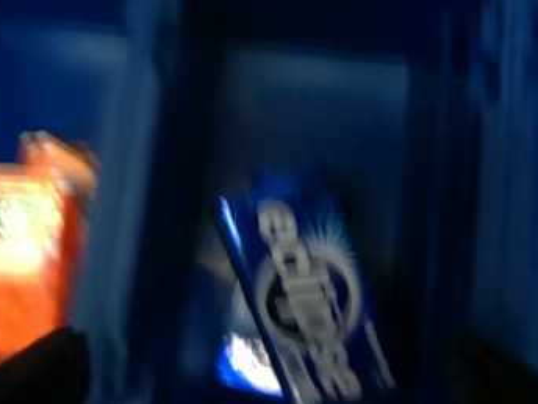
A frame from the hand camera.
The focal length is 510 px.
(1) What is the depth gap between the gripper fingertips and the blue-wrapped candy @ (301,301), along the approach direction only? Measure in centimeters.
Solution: It's 4.7 centimeters.
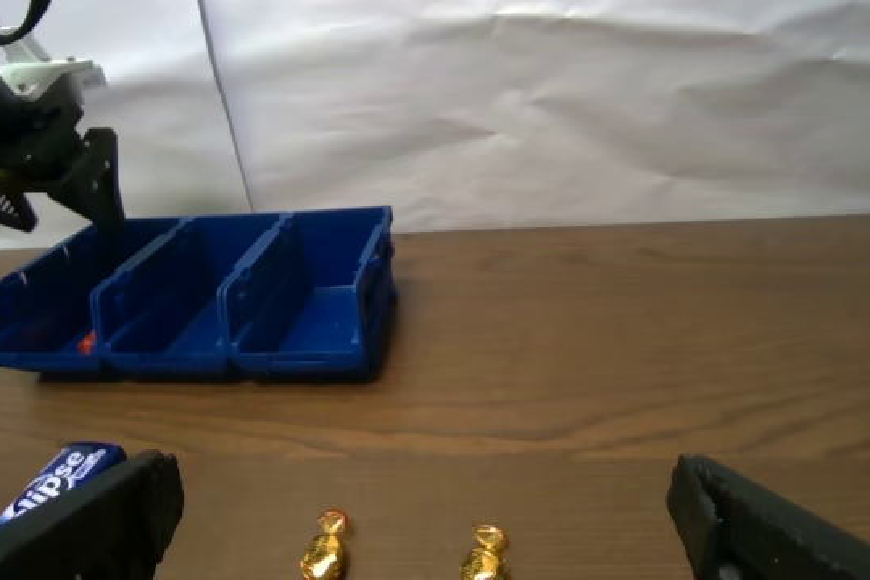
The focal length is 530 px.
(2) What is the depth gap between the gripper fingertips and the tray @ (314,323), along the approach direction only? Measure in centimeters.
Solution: It's 32.0 centimeters.
